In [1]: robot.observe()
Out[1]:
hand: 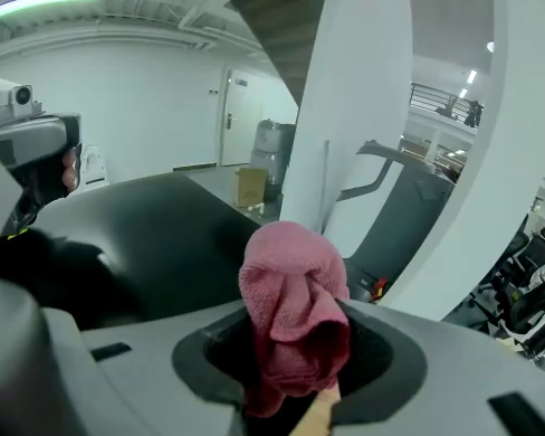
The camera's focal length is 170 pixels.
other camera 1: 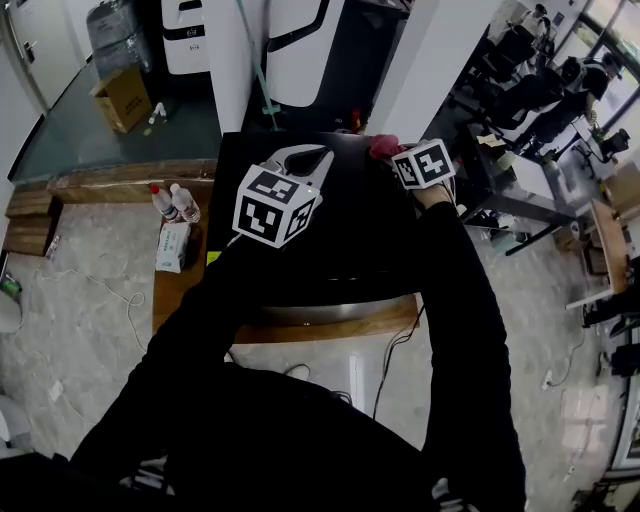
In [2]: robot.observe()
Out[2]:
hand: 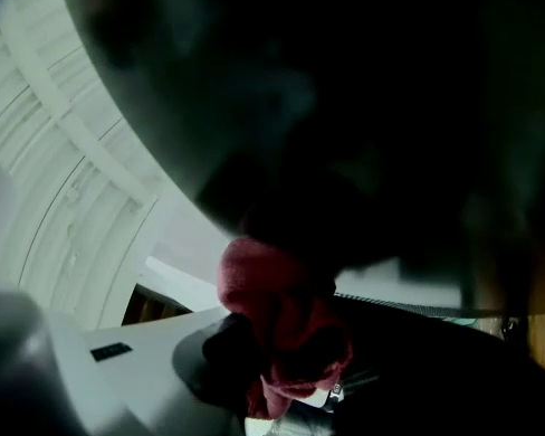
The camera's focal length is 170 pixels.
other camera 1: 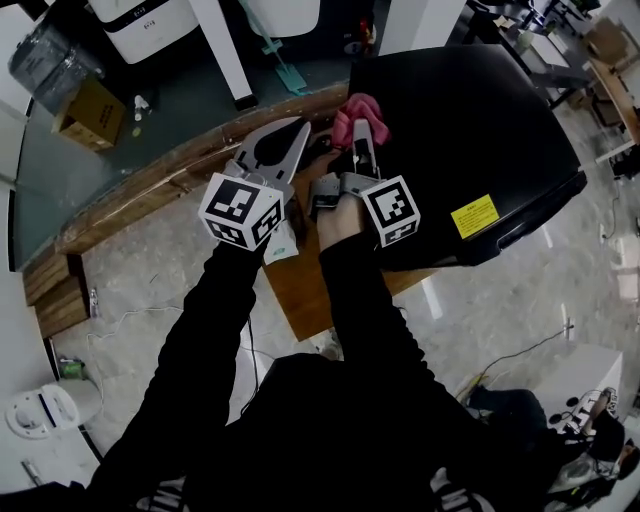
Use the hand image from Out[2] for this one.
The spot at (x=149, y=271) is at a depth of 1.3 m.
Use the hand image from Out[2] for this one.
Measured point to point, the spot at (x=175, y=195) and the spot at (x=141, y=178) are 0.4 m apart.
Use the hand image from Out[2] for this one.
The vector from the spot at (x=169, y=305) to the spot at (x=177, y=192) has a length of 1.1 m.
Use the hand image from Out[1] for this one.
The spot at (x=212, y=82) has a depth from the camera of 2.6 m.
